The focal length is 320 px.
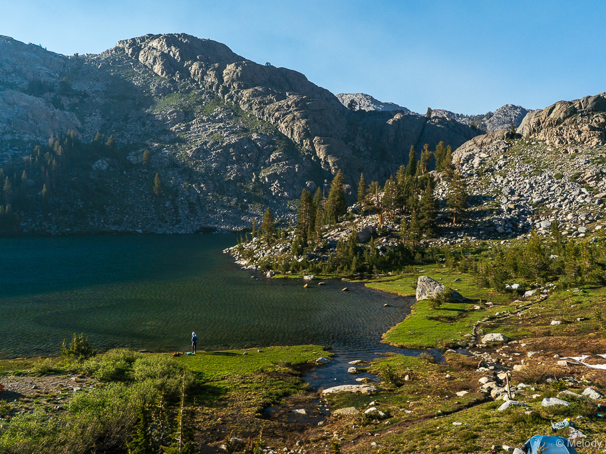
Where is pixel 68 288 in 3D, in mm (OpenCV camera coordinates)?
(-48781, 12815, 68176)

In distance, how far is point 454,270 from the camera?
3087 inches

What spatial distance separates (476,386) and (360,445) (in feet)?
39.2

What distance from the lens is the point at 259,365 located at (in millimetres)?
32690

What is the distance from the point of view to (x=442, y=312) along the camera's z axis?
49.4 meters

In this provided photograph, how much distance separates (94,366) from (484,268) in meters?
63.7

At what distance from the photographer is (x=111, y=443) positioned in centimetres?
1818

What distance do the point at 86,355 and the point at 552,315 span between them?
51443 millimetres

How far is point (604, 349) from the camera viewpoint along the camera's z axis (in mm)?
25420

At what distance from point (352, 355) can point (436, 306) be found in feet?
74.7

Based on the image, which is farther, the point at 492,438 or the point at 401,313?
the point at 401,313

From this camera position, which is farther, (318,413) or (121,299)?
(121,299)

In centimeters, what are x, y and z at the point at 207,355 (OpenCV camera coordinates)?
(-1042, 1421, 3570)

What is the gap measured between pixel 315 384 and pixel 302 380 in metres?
1.38

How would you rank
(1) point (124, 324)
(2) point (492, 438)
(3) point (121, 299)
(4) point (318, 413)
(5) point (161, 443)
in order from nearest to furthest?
(2) point (492, 438), (5) point (161, 443), (4) point (318, 413), (1) point (124, 324), (3) point (121, 299)

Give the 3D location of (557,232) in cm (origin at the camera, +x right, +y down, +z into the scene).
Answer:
(5338, 135, 6706)

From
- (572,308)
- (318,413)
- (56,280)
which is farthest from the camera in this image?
(56,280)

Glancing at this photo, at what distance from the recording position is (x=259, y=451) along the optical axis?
42.3ft

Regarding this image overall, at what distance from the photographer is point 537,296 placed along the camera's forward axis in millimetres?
48297

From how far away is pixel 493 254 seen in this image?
257ft

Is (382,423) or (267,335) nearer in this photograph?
(382,423)

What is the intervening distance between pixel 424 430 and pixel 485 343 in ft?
72.0

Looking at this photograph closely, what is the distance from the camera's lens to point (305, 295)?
67.0 m
